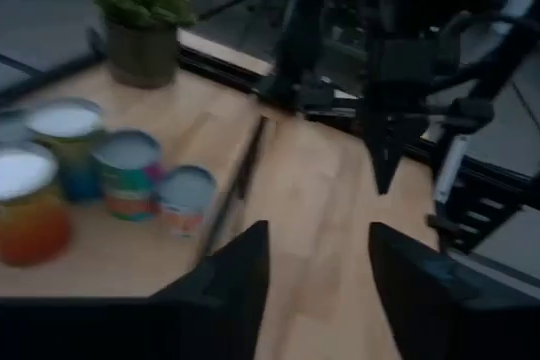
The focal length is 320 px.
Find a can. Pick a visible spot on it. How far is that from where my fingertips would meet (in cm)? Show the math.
Where the fingertips would meet: at (324, 239), depth ≈ 11.0 cm
Can: at (128, 151), depth ≈ 33.0 cm
Forward = object depth − fingertip depth = 33.0 − 11.0 = 22.0 cm
Right of the fingertips ≈ -18.0 cm
Down from the fingertips ≈ -5.1 cm
Distance = √(forward² + right² + down²) = √(22.0² + (-18.0)² + (-5.1)²) = 28.9 cm
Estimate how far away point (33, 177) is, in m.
0.259
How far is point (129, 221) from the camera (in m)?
0.364
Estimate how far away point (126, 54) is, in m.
0.584
